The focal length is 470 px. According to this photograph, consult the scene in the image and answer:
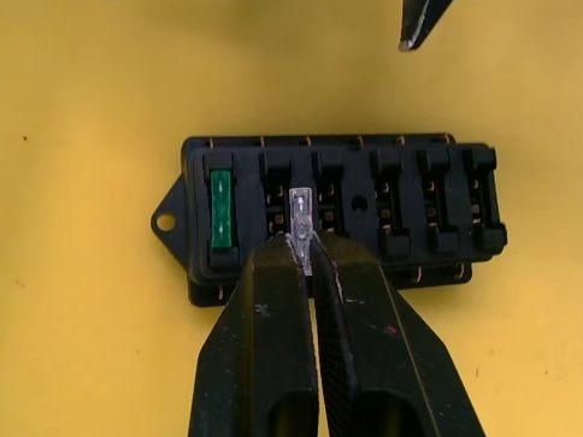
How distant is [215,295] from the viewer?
12.9 centimetres

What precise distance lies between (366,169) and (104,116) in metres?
0.076

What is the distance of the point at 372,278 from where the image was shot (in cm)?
7.5

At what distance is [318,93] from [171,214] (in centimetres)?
6.2

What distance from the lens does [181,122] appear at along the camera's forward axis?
0.455 feet

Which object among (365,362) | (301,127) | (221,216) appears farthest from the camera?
(301,127)

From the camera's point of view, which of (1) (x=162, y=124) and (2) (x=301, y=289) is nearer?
(2) (x=301, y=289)

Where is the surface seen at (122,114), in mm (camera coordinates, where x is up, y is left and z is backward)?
(30, 49, -134)

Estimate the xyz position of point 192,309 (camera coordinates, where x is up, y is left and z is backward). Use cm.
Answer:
(-2.5, 2.8, -13.1)

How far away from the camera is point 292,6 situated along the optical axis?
6.07 inches

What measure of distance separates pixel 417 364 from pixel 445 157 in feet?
0.282

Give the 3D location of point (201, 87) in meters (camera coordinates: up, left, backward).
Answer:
(0.040, 0.027, -0.142)

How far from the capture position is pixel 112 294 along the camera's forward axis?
127 mm

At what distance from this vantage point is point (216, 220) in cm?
11.8

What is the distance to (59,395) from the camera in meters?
0.119

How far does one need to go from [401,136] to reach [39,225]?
0.356 feet

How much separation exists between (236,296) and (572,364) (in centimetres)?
14.1

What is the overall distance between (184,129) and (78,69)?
0.035 m

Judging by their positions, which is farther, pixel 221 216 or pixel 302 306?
pixel 221 216

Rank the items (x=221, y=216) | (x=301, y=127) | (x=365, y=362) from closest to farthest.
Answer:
(x=365, y=362), (x=221, y=216), (x=301, y=127)

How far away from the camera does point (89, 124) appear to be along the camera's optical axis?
131mm

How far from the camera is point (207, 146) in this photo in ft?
0.420

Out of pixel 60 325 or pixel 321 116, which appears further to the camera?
pixel 321 116
